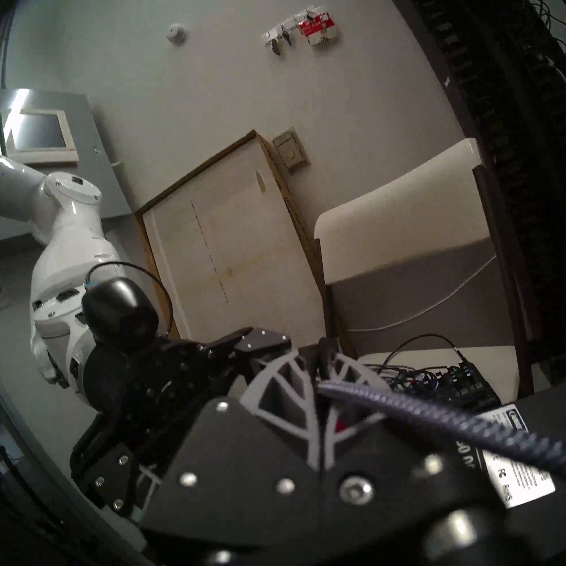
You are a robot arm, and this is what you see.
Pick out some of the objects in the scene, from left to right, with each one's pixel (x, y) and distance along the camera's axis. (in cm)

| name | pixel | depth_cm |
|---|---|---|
| wooden framed board | [231, 247] | 94.6 |
| wall switch | [291, 152] | 92.8 |
| red and white sign | [322, 28] | 79.2 |
| beige chair | [419, 252] | 64.0 |
| black cable bundle | [423, 382] | 51.1 |
| black electronic device | [462, 386] | 43.5 |

